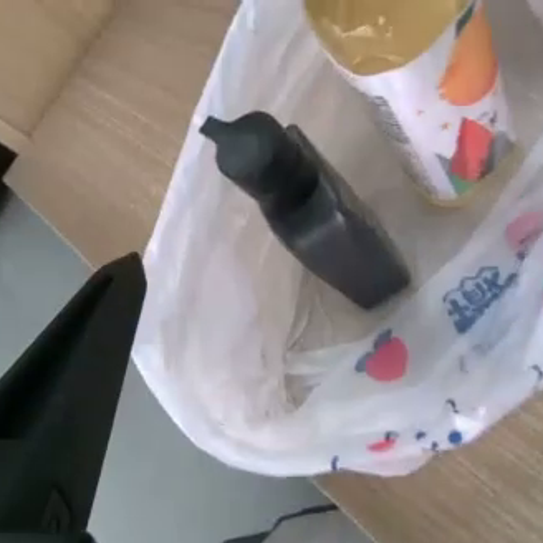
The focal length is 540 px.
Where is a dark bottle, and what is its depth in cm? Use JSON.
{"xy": [325, 225], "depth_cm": 24.3}
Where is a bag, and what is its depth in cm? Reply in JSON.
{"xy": [307, 386], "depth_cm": 30.6}
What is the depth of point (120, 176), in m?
0.47
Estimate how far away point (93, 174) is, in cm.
49.1
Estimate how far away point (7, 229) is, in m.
1.82
